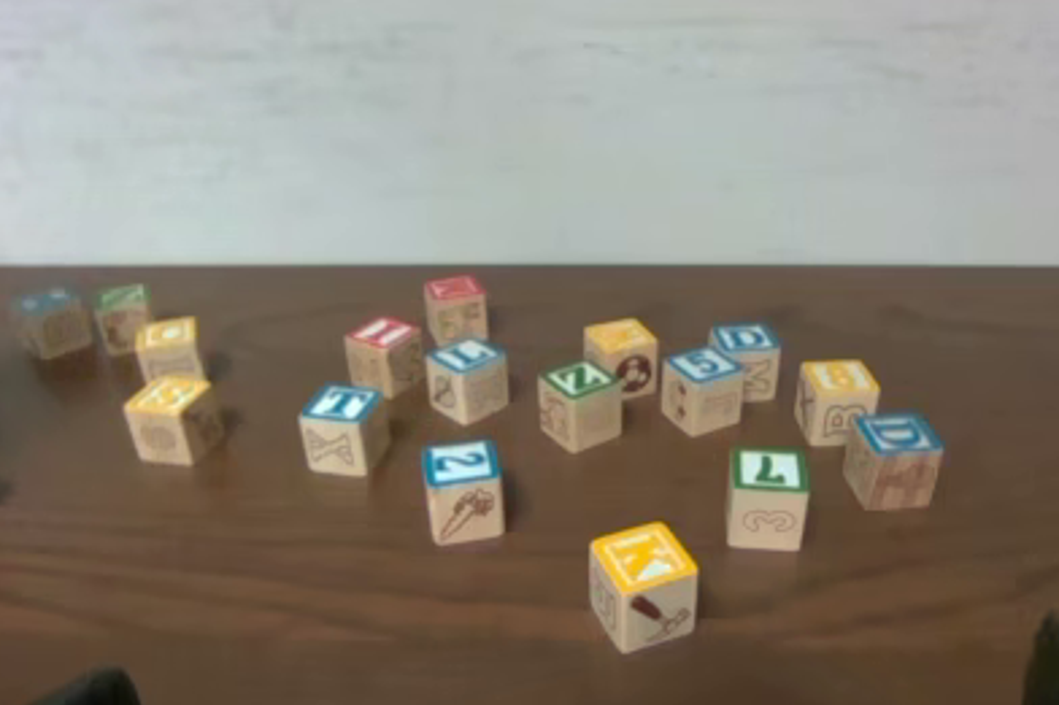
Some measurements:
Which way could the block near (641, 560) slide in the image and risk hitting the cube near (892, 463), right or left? right
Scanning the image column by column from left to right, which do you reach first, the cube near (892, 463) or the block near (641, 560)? the block
